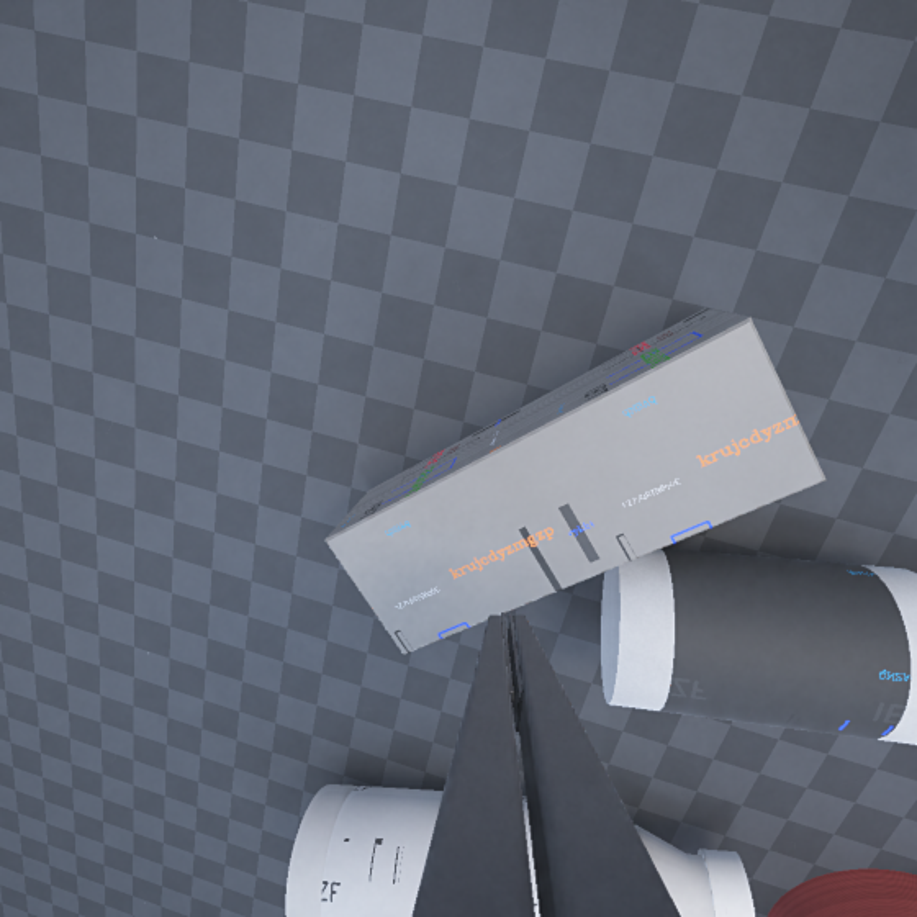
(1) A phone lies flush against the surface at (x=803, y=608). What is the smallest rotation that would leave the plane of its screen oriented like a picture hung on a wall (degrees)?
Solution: 35°
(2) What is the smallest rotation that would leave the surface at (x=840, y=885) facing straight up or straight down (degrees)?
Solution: 87°
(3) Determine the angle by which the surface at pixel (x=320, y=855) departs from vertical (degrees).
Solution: 31°
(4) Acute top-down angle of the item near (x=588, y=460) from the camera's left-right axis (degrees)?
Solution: 31°
